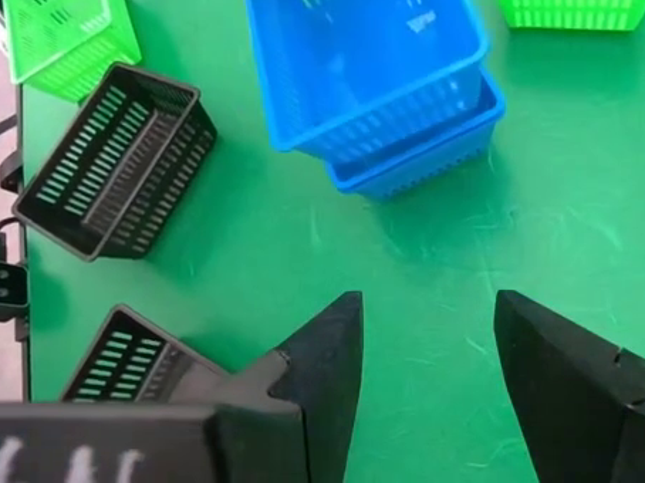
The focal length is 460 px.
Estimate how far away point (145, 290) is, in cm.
37.3
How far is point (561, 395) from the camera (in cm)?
7.3
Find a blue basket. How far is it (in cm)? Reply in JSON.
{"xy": [371, 43], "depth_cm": 32.9}
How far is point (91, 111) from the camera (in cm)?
38.7
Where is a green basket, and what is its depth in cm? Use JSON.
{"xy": [576, 0], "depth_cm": 30.0}
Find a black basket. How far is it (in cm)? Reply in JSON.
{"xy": [103, 193], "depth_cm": 41.3}
